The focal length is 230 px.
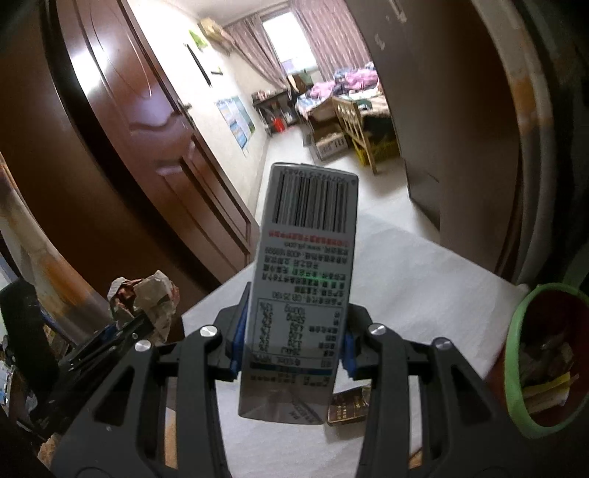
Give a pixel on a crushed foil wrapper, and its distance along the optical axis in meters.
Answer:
(150, 301), 0.161 meters

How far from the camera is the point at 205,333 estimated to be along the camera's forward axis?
0.248ft

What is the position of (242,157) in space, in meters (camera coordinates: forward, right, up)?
(2.091, -0.499, 0.757)

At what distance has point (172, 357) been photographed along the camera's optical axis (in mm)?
66

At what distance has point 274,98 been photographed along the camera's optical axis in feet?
12.820

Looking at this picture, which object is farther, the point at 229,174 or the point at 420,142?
the point at 229,174

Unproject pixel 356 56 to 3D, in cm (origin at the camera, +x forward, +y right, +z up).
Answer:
(349.6, 132.0, 373.8)

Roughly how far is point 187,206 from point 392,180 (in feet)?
4.144

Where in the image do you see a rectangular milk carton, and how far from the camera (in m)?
(302, 294), 0.082 m

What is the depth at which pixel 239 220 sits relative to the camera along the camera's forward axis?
119.8 cm

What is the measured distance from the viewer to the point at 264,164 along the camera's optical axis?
2842 millimetres

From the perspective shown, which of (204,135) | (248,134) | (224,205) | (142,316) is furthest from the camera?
(248,134)

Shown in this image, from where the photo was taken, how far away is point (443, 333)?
0.255 metres

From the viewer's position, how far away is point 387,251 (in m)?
0.422

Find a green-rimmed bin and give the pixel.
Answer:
(515,368)

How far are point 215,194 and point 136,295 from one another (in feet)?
3.008

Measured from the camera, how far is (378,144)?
142.4cm

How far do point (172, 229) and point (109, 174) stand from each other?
0.822 ft

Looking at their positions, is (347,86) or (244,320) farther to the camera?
(347,86)

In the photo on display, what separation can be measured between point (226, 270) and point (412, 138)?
0.926 meters
